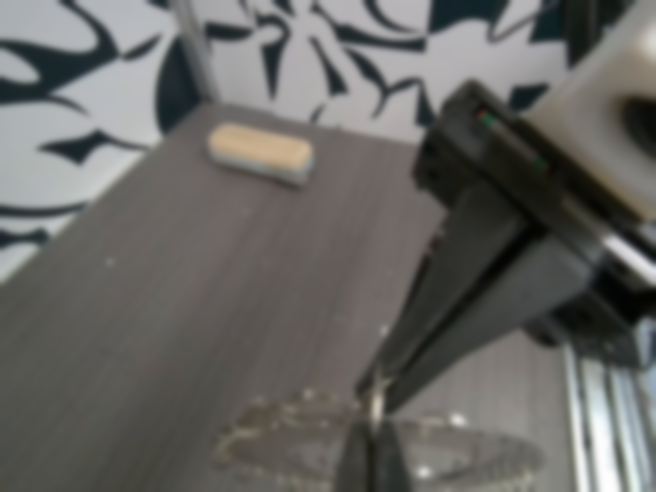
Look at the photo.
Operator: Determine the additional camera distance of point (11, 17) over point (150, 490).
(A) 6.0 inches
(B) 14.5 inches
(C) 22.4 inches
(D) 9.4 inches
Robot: A
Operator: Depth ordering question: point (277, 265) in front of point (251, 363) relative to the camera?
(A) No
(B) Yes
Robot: A
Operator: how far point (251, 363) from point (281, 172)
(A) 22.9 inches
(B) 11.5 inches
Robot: B
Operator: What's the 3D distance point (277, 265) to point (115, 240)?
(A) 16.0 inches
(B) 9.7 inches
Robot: B
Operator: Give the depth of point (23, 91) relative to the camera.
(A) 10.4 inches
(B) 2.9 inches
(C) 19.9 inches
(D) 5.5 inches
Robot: C
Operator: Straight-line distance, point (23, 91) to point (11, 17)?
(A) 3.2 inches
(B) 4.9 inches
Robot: A
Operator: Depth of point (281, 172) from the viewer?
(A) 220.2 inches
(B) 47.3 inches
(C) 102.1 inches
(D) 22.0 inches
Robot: D
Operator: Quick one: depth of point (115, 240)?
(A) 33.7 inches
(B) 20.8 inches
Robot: B
